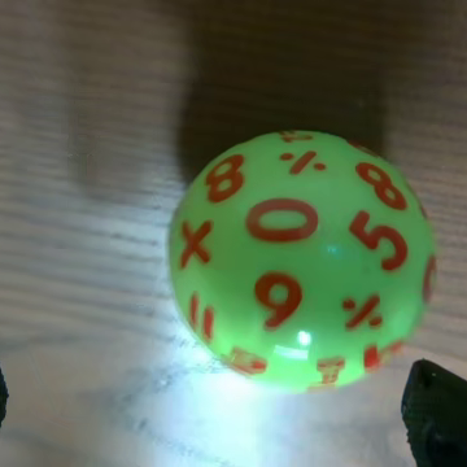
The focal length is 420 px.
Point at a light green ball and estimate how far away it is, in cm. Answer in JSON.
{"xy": [300, 257], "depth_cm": 8.0}
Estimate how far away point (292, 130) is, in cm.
13.1
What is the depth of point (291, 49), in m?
0.122
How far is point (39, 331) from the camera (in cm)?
16.6
